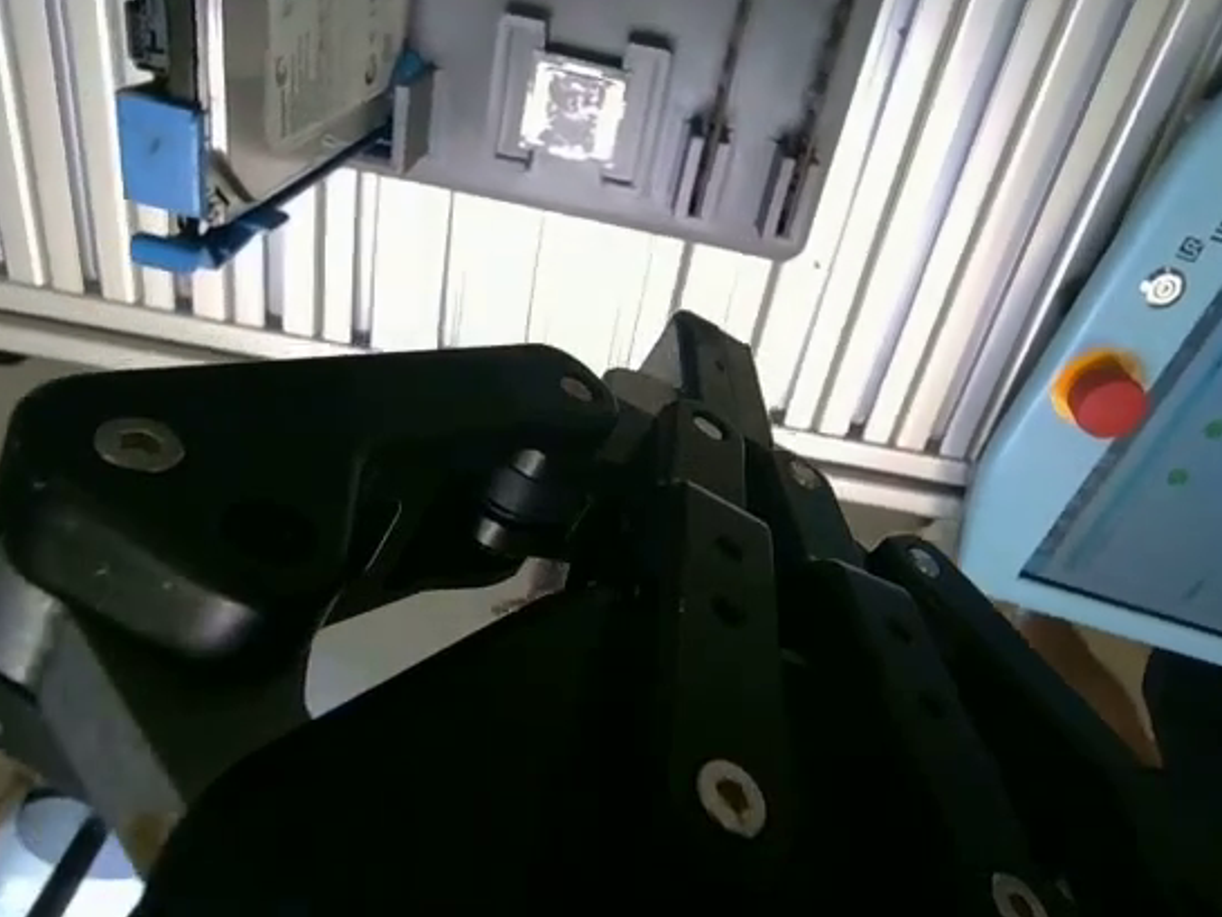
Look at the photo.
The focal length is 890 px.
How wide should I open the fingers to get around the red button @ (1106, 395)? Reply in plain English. Somewhere near 31 mm.
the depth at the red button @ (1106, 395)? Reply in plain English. Looks like 360 mm.
